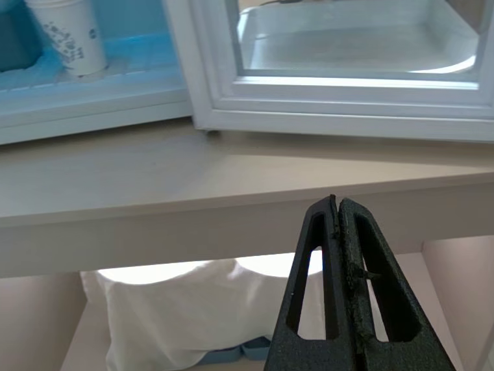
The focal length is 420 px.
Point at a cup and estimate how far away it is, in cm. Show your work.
Pixel: (77, 25)
Edge pixels: (49, 39), (97, 25)
Size in the image = sqrt((97 - 49)**2 + (39 - 25)**2) = 50 px
Physical size ~ 6.0 cm
Depth = focal length * physical size / size in the image = 420 * 6.0 / 50 = 50.4 cm
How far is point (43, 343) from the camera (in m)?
0.806
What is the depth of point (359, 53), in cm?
68.2
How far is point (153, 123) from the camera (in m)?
0.560
